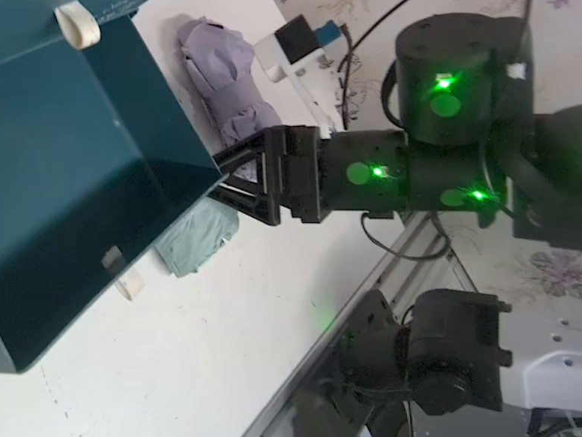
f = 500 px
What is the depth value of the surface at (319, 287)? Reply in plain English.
Roughly 64.1 cm.

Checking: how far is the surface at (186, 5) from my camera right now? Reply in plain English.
61.0 cm from the camera.

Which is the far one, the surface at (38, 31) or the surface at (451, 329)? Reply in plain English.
The surface at (451, 329) is farther.

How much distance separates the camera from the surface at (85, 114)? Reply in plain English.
33.8 cm from the camera.

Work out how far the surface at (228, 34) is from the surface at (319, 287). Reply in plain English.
Close to 29.0 cm.

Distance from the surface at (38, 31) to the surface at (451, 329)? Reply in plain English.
About 43.2 cm apart.

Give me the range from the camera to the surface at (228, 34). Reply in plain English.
Depth: 52.9 cm.

